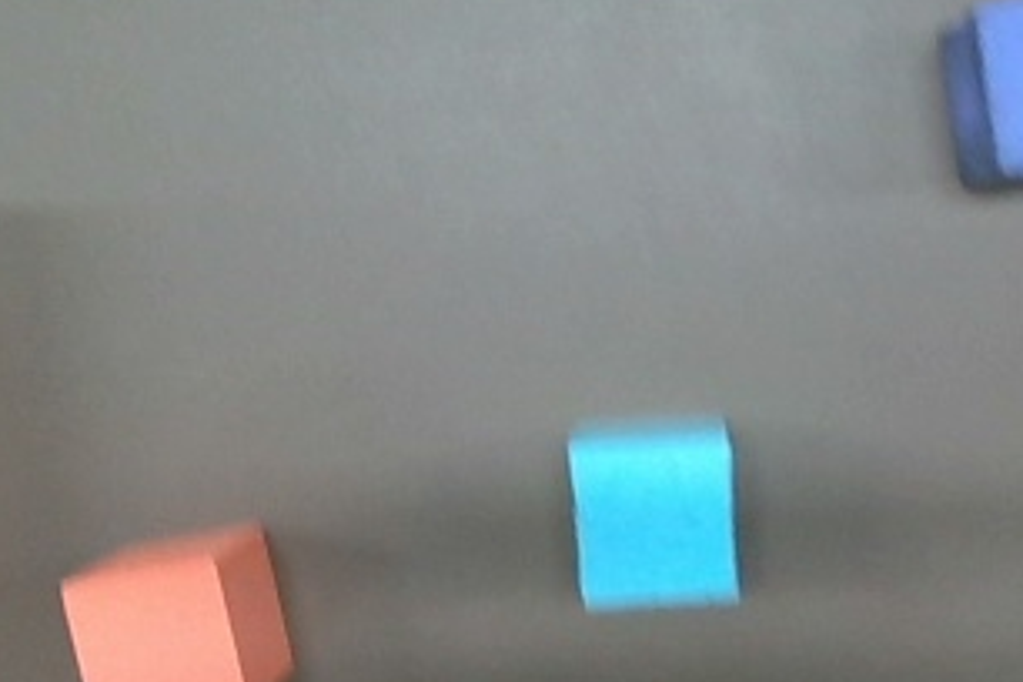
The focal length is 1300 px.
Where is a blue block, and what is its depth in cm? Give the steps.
Position in the image: (646, 479)
Opposite edges: (575, 517), (735, 512)
Size in the image = sqrt((735 - 575)^2 + (517 - 512)^2) = 160 px
Real size: about 5.8 cm
Distance = focal length * real size / size in the image = 1300 * 5.8 / 160 = 47.1 cm
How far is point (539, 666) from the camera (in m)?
0.543
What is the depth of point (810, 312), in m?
0.521
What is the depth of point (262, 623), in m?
0.513
